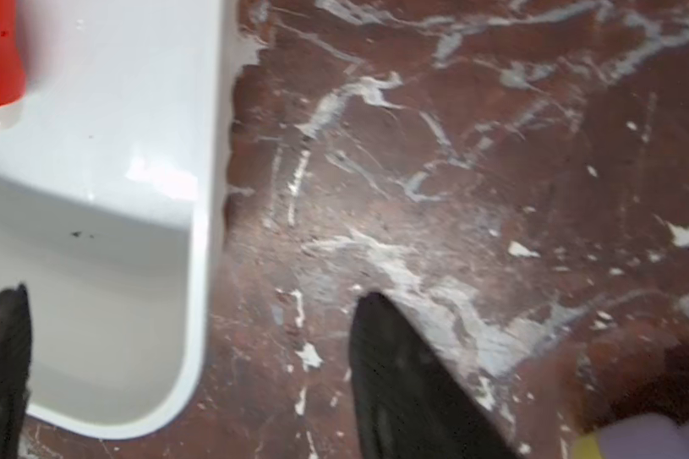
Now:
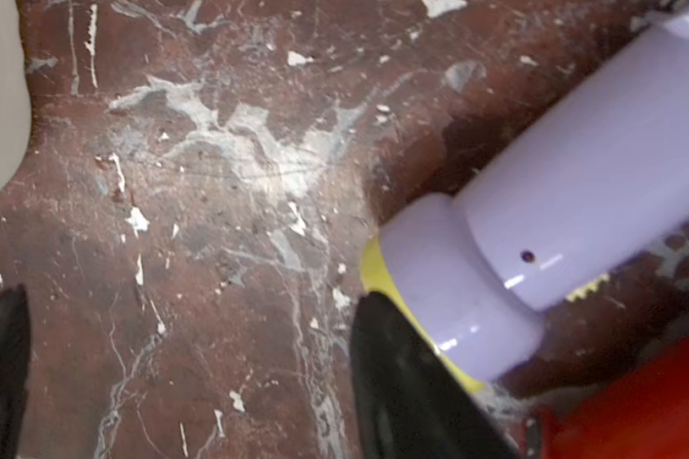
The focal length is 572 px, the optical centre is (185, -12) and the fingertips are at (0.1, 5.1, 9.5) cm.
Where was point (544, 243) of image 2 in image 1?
out of view
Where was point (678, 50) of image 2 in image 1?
out of view
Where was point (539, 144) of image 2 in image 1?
out of view
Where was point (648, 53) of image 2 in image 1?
out of view
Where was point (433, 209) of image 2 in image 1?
[662, 434]
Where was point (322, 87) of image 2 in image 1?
[542, 282]
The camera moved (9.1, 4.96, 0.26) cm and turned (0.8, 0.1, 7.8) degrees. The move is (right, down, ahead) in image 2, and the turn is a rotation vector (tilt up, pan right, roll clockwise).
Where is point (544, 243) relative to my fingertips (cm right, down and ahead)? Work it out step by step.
In image 1: out of view, so can't triangulate
Depth by eye ≈ 15.1 cm
Right of the camera ≈ 9.5 cm
Down from the camera ≈ 6.3 cm
Offset = (right, down, depth) - fingertips = (9.5, 6.3, 15.1) - (0.1, 5.1, 9.5) = (9.4, 1.2, 5.6) cm
Between the fingers? no
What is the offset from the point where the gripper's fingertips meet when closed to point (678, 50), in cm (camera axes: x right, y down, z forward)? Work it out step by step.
In image 1: out of view, so can't triangulate
Depth by eye ≈ 14.2 cm
Right of the camera ≈ 12.3 cm
Down from the camera ≈ 1.4 cm
Offset = (right, down, depth) - fingertips = (12.3, 1.4, 14.2) - (0.1, 5.1, 9.5) = (12.2, -3.7, 4.7) cm
Between the fingers? no
